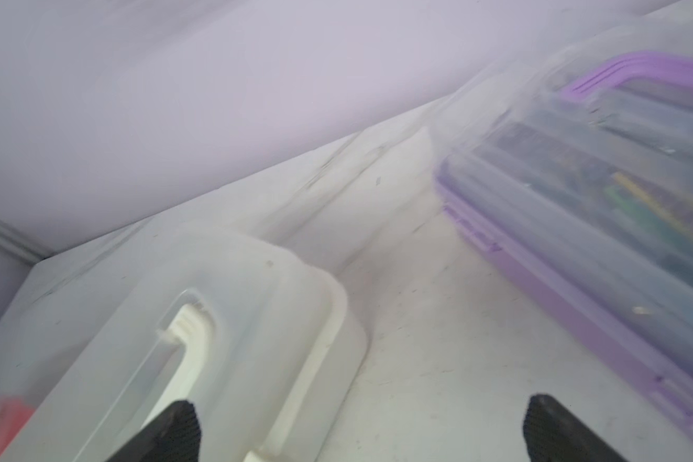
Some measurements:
Operator: Can you see if the purple toolbox @ (676,233) is left of the fingertips? (Y/N)
Robot: N
Operator: Which one, up or down in the camera frame, makes the tool point straight at the purple toolbox @ (676,233)?
Robot: up
Operator: would 31 millimetres of forward travel leave the gripper short of the purple toolbox @ (676,233)
(Y/N)
Robot: Y
